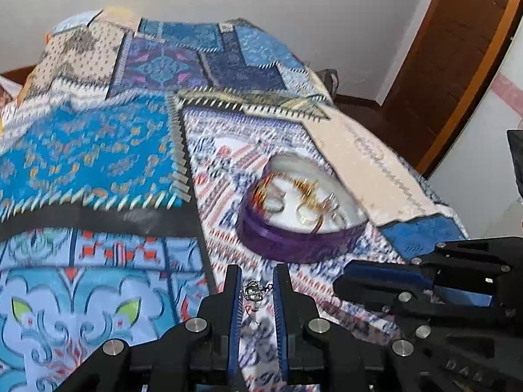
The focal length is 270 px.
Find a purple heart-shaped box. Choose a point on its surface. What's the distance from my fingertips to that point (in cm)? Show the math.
Where the fingertips would meet: pixel (258, 275), depth ≈ 13.1 cm
Purple heart-shaped box: pixel (303, 245), depth ≈ 18.5 cm
Ahead = object depth - fingertip depth = 18.5 - 13.1 = 5.4 cm
Right of the fingertips ≈ 3.1 cm
Down from the fingertips ≈ -0.7 cm
Total distance = √(ahead² + right² + down²) = √(5.4² + 3.1² + (-0.7)²) = 6.3 cm
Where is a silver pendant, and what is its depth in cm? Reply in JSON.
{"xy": [252, 290], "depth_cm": 17.9}
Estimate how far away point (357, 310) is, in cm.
18.0
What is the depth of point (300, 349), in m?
0.072
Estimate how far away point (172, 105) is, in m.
0.324
